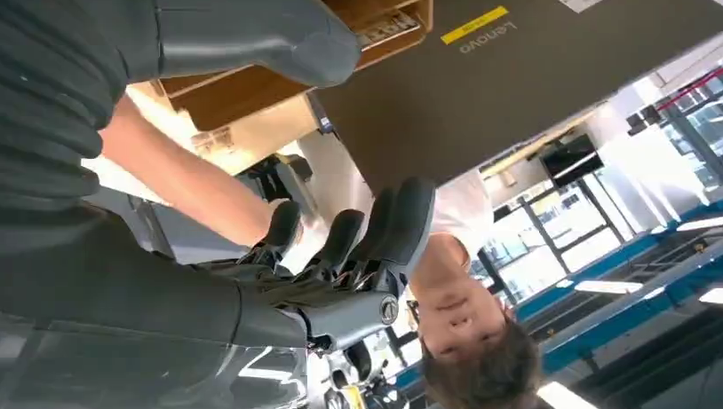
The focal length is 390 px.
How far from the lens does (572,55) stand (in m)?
0.351

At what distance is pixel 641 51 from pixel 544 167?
2.906 metres

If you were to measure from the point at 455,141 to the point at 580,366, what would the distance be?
15.159ft

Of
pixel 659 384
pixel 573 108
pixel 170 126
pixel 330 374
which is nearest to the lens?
pixel 573 108

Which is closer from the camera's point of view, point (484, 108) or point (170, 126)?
point (484, 108)

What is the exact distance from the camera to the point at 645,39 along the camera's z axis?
34.2 cm

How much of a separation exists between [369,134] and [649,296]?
4.960 meters

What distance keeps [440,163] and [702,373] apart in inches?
155.52

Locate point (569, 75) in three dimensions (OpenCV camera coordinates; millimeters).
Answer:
(186, -115, 342)

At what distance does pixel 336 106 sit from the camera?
37.8cm

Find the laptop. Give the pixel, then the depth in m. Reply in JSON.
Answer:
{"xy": [535, 86], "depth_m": 0.345}

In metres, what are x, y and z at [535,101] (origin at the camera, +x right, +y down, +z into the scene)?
(0.153, -0.091, 0.339)

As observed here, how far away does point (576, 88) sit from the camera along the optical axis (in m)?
0.335

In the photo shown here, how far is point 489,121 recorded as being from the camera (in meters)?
0.339

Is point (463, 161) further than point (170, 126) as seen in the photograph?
No

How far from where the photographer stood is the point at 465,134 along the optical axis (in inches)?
13.34

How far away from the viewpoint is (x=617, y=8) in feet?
1.195

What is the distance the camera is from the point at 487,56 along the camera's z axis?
37.3 cm

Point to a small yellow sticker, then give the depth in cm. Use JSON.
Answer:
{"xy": [473, 25], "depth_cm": 39.5}
